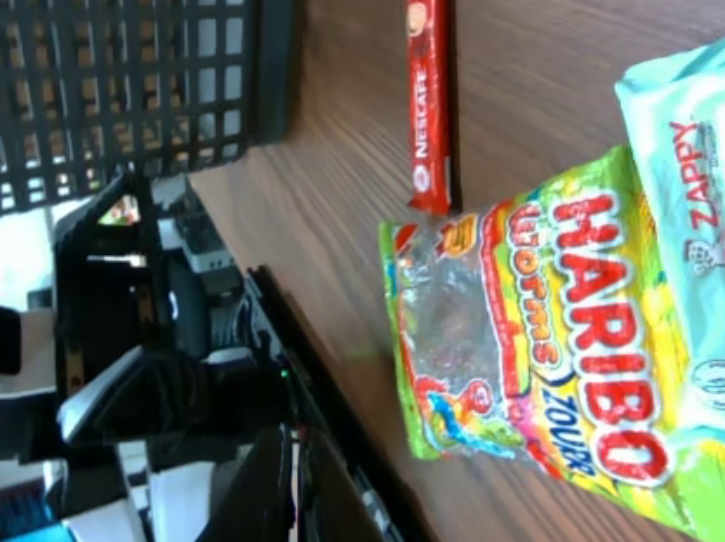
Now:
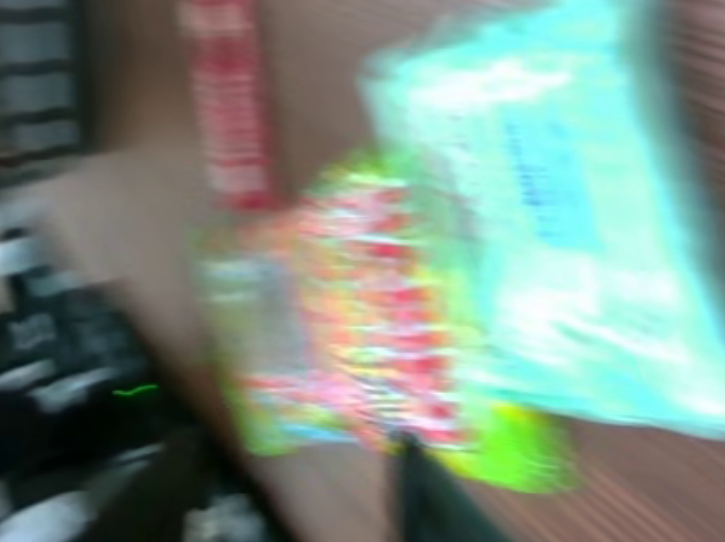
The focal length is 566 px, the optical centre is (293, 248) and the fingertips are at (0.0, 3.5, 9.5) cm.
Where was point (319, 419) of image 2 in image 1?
[487, 430]
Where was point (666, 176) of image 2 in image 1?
out of view
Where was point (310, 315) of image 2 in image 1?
[492, 323]
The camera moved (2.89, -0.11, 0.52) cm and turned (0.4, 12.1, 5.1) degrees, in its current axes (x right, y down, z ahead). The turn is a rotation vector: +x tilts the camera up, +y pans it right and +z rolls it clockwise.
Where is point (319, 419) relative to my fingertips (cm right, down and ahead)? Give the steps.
In image 1: (487, 430)
Lens distortion: small
With the camera's turn undone = (487, 430) rotated by (-0.4, -12.1, -5.1) degrees = (376, 413)
Shift in x = 376 − 319 = 57 px
Pixels from centre = 376 − 293 = 83 px
Depth = (focal length × move right − pixels from centre × move ahead) / shift = (566 × 2.89 − 83 × 0.52) / 57 = (1635.74 − 43.16) / 57 = 1592.58 / 57 = 27.9 cm
Right of the camera = (x − centre x) × depth / focal length = (319 − 293) × 27.9 / 566 = 1.3 cm
Down from the camera = (y − centre y) × depth / focal length = (419 − 248) × 27.9 / 566 = 8.4 cm
Offset = (right, down, depth) − fingertips = (1.3, 8.4, 27.9) − (0.0, 3.5, 9.5) = (1.3, 4.9, 18.4) cm
Between the fingers? no
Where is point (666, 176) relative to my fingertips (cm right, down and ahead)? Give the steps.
In image 1: out of view, so can't triangulate
Depth by eye ≈ 14.6 cm
Right of the camera = (x − centre x) × depth / focal length = (666 − 293) × 14.6 / 566 = 9.6 cm
Down from the camera = (y − centre y) × depth / focal length = (176 − 248) × 14.6 / 566 = -1.9 cm
Offset = (right, down, depth) − fingertips = (9.6, -1.9, 14.6) − (0.0, 3.5, 9.5) = (9.6, -5.4, 5.1) cm
Between the fingers? no
